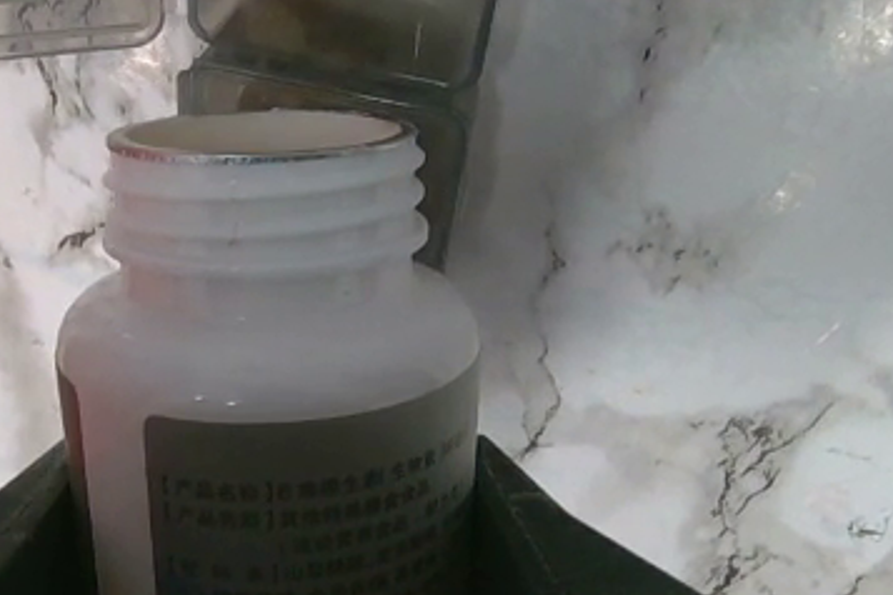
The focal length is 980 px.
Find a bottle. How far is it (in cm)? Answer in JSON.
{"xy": [266, 381], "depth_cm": 9.6}
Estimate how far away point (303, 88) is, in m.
0.127
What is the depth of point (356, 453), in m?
0.099
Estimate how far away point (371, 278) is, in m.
0.103
